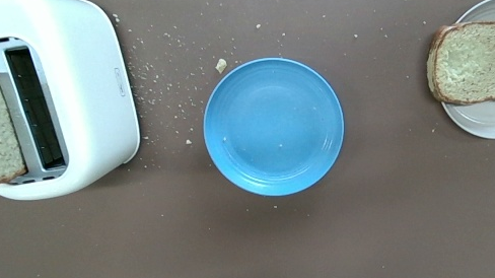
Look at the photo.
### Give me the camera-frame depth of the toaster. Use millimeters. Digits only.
392

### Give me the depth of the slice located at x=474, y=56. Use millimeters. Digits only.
524

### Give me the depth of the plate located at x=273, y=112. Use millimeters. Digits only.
570

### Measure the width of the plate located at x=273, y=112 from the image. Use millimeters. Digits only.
198

